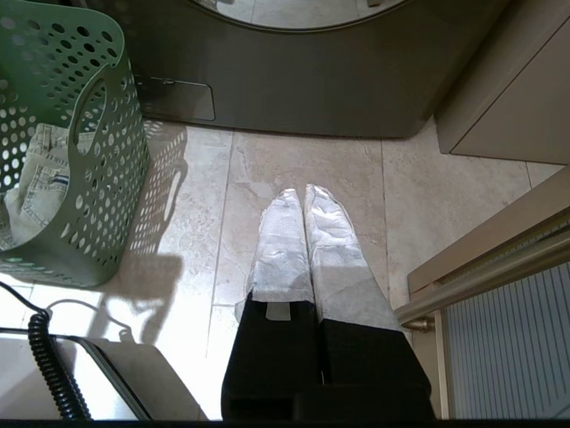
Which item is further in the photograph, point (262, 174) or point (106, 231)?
point (262, 174)

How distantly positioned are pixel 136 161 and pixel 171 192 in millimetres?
117

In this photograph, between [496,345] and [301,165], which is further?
[301,165]

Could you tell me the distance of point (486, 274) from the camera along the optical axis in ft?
1.262

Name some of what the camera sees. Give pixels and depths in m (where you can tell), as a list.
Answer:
- basket [114,148]: 0.555 m
- curly black cord [46,351]
- jeans [31,185]: 0.661 m

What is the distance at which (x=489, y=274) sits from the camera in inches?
14.98

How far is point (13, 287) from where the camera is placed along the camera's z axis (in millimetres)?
665

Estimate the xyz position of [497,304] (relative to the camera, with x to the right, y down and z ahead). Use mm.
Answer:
(258, 110, 472)

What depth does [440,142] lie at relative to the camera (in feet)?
2.826

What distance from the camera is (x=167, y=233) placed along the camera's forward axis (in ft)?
2.407

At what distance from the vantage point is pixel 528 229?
422mm

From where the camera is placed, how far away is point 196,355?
651mm

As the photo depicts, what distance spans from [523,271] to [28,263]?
527 millimetres

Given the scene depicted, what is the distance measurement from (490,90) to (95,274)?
736 millimetres

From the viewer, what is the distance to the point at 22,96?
0.661m

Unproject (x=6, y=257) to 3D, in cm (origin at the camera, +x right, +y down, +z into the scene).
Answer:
(-31.4, 4.9, 41.4)

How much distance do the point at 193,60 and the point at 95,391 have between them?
1.706 ft
